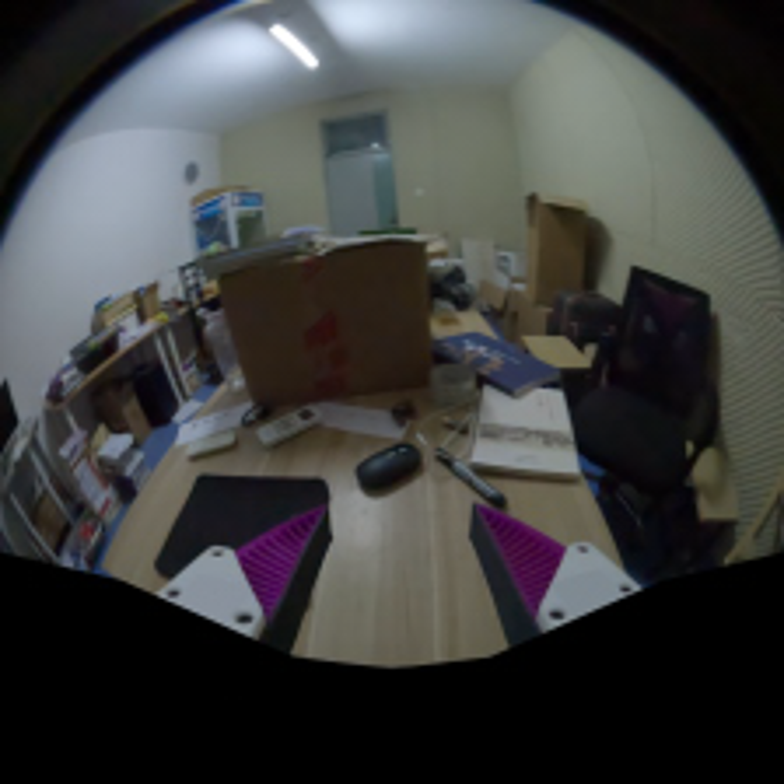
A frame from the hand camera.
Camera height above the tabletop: 0.341 meters
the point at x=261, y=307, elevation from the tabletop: 0.224 meters
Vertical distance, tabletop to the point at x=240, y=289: 0.270 meters
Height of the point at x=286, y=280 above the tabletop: 0.268 meters
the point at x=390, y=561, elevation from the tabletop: 0.000 meters
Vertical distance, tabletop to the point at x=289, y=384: 0.051 meters
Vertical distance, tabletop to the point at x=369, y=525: 0.000 meters
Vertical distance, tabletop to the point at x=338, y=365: 0.078 meters
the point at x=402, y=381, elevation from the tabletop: 0.021 meters
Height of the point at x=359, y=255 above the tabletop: 0.291 meters
